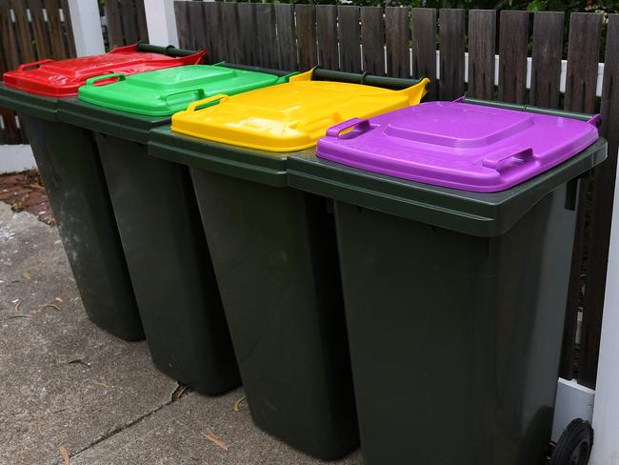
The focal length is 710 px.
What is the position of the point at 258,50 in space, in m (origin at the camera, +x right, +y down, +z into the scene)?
(-0.26, -0.91, 3.54)

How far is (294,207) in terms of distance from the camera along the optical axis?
229 centimetres

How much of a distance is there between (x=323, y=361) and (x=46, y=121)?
177 cm

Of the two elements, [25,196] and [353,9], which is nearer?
[353,9]

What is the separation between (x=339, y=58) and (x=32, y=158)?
13.3 feet

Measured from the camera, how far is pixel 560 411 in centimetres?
279

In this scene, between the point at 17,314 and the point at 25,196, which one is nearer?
the point at 17,314

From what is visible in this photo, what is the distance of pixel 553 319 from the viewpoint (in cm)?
239

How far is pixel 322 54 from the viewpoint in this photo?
324 cm

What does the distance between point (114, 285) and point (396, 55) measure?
70.4 inches

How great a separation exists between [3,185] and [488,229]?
5284 mm

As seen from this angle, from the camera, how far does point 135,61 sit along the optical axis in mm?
3570

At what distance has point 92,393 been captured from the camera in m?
3.29

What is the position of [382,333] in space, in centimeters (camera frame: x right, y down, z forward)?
(23, 32, 223)

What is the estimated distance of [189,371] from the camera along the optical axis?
3215mm

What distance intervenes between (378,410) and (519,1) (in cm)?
186

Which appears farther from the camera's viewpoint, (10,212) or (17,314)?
(10,212)

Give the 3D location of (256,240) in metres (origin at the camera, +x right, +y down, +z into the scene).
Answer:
(-0.18, 0.03, 2.46)

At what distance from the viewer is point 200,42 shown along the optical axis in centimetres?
385

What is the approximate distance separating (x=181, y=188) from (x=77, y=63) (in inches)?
45.3

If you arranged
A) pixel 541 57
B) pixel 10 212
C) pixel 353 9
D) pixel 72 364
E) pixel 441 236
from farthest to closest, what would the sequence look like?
1. pixel 10 212
2. pixel 72 364
3. pixel 353 9
4. pixel 541 57
5. pixel 441 236

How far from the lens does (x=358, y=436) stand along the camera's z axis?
2.83m

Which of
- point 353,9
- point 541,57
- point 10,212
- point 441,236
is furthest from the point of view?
point 10,212
